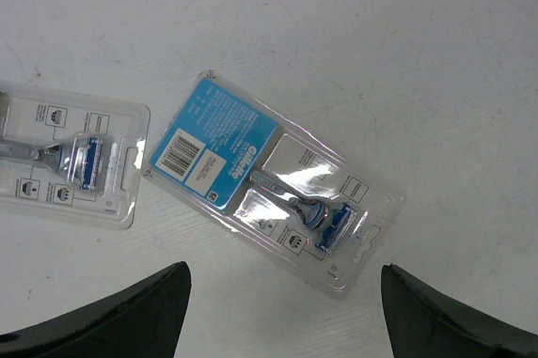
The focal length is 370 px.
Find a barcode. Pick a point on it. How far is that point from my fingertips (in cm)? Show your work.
Where the fingertips would meet: pixel (286, 270), depth ≈ 14.9 cm
Barcode: pixel (182, 150), depth ≈ 27.8 cm
Ahead = object depth − fingertip depth = 27.8 − 14.9 = 12.9 cm
Right of the fingertips ≈ -8.3 cm
Down from the fingertips ≈ -7.5 cm
Straight-line distance = √(ahead² + right² + down²) = √(12.9² + (-8.3)² + (-7.5)²) = 17.1 cm
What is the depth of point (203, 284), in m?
0.301
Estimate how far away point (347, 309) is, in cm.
30.2
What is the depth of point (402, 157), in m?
0.302
